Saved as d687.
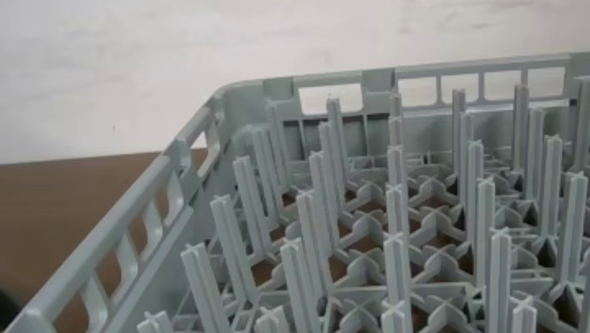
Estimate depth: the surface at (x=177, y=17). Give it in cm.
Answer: 61.1cm.
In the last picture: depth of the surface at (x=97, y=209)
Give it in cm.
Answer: 57.4cm.
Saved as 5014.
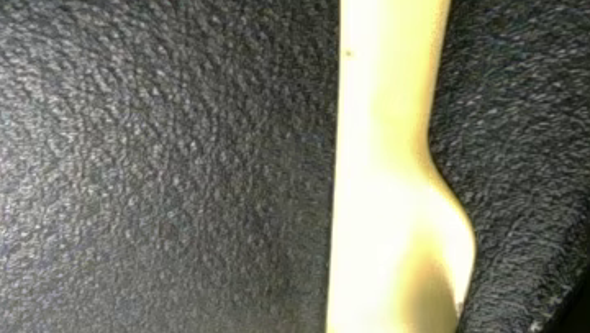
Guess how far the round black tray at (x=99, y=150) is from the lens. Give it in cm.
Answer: 9.0cm.
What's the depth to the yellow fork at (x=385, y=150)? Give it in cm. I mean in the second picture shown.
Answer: 7.5cm.
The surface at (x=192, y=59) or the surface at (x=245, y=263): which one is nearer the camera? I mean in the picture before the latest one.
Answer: The surface at (x=245, y=263).
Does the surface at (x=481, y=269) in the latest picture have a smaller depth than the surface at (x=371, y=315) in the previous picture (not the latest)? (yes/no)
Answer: Yes.
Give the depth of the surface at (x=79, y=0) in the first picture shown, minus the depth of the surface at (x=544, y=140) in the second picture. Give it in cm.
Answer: 54.6cm.
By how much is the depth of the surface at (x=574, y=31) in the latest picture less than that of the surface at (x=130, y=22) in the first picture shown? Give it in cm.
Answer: 55.4cm.
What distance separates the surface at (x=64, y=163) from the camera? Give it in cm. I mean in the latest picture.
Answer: 9.3cm.
